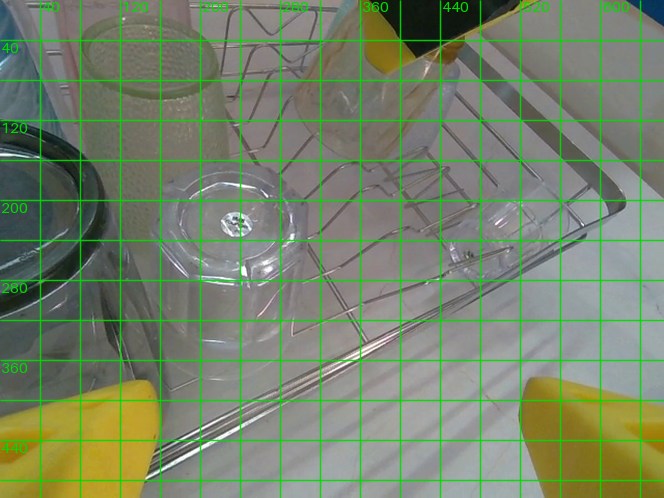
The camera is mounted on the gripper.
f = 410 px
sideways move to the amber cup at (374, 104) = 2 centimeters to the right
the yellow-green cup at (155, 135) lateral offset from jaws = 8 centimeters to the left
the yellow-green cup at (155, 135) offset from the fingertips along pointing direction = 12 centimeters
